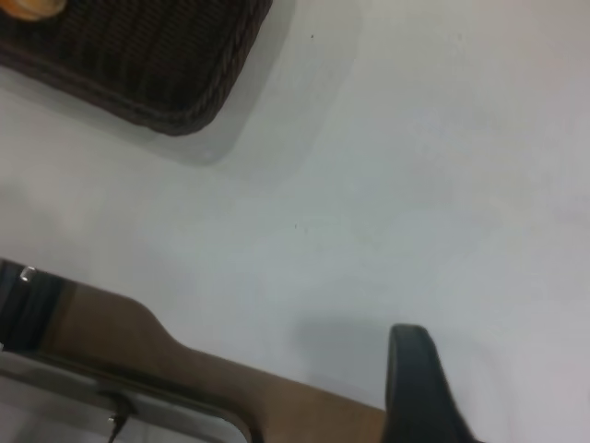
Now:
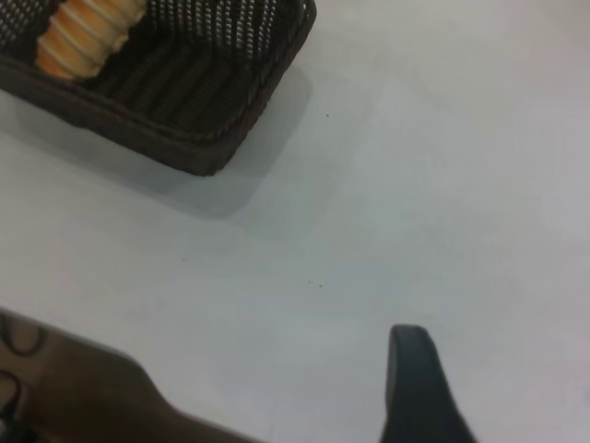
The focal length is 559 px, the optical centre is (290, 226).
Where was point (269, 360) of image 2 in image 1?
[262, 302]
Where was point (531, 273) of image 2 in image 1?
[506, 207]
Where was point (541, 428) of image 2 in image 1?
[497, 350]
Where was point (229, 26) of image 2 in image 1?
out of view
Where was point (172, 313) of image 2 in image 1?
[173, 263]
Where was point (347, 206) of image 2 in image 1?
[332, 145]
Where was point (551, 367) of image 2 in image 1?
[513, 297]
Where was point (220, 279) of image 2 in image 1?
[214, 228]
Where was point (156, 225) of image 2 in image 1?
[147, 176]
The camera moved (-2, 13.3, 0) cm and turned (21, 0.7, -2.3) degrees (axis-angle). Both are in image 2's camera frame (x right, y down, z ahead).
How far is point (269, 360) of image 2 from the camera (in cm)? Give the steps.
Match in image 1: (262, 302)
Lens distortion: small
Corrected for the turn = (262, 302) rotated by (-21, -0.7, 2.3) degrees = (243, 531)
Disparity in y = 531 − 360 = 171 px
Pixels from centre = 531 − 226 = 305 px
Depth = (focal length × move down − pixels from centre × move ahead) / disparity = (559 × 13.3 − 305 × 0) / 171 = (7434.7 − 0) / 171 = 7434.7 / 171 = 43.5 cm
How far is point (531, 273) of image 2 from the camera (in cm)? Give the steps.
Match in image 1: (506, 207)
Lens distortion: small
Corrected for the turn = (506, 207) rotated by (-21, -0.7, 2.3) degrees = (507, 428)
Disparity in y = 428 − 273 = 155 px
Pixels from centre = 428 − 226 = 202 px
Depth = (focal length × move down − pixels from centre × move ahead) / disparity = (559 × 13.3 − 202 × 0) / 155 = (7434.7 − 0) / 155 = 7434.7 / 155 = 48.0 cm
